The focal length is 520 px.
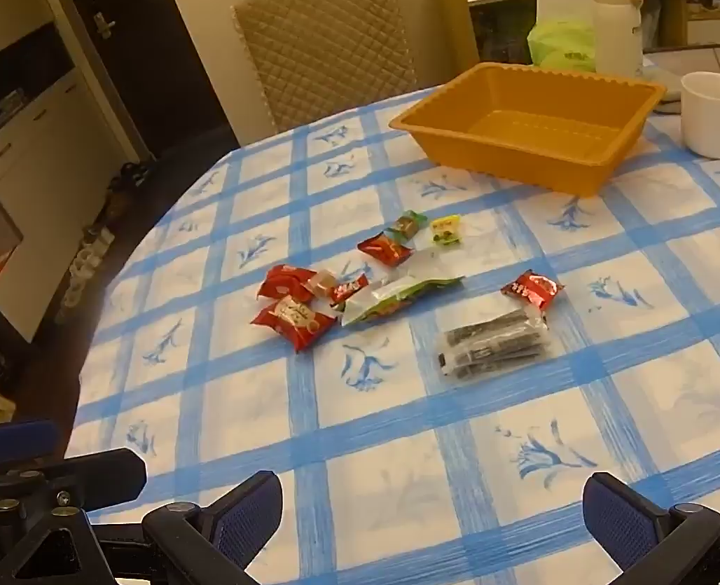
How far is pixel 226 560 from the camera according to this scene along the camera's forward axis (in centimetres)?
7.2

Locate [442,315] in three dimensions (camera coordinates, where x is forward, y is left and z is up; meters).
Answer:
(0.443, -0.070, -0.019)

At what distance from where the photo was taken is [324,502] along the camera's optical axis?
0.349m

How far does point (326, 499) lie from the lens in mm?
352

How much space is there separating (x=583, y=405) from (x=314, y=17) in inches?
49.74

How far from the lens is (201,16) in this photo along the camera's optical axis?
139.9 cm

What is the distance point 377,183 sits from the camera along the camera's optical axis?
63.4 centimetres

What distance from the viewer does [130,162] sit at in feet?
10.539

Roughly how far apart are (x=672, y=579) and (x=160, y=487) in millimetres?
433

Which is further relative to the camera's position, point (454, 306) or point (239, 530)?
point (454, 306)

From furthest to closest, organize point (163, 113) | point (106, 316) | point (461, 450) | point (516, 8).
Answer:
1. point (163, 113)
2. point (516, 8)
3. point (106, 316)
4. point (461, 450)

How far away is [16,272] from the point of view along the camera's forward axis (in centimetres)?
202.7

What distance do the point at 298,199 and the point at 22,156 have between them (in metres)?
2.263

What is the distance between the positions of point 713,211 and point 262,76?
1204 millimetres

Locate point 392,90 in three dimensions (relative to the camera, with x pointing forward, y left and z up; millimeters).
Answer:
(1384, -77, 563)

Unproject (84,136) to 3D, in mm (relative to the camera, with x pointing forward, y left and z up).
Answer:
(2724, 1658, 956)

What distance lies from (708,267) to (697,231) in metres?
0.051

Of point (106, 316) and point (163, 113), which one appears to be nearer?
point (106, 316)

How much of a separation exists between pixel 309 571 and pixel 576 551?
0.574 ft

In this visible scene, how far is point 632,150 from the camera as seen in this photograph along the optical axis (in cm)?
53.7

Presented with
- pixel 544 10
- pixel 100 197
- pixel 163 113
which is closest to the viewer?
pixel 544 10

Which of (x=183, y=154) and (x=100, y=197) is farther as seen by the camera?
(x=183, y=154)

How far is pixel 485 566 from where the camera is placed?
27.9 centimetres
